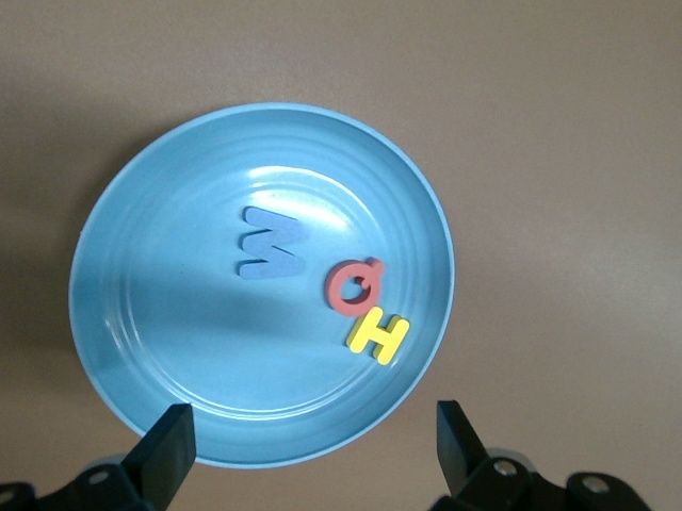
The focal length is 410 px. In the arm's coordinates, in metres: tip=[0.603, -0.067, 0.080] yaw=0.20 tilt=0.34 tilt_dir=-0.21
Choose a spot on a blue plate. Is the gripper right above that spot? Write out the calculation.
Blue plate: at (211, 245)
Going straight down, the gripper lands at: (280, 329)
Offset right in the image ≈ -0.033 m
Offset up in the image ≈ 0.052 m
Image right, in the arm's axes = (cos(yaw), sin(yaw)) = (cos(0.20), sin(0.20)) = (0.980, 0.199)
Image up, in the arm's axes = (-sin(yaw), cos(yaw)) = (-0.199, 0.980)
Move = offset right · image right + offset up · image up = -0.033 · (0.980, 0.199) + 0.052 · (-0.199, 0.980) = (-0.043, 0.044) m
Target = tip + move = (0.603, -0.067) + (-0.043, 0.044) = (0.560, -0.023) m
Length of the move = √((-0.043)² + 0.044²) = 0.062 m
Lined up (within 0.02 m)? 0.062 ≥ 0.02, so no
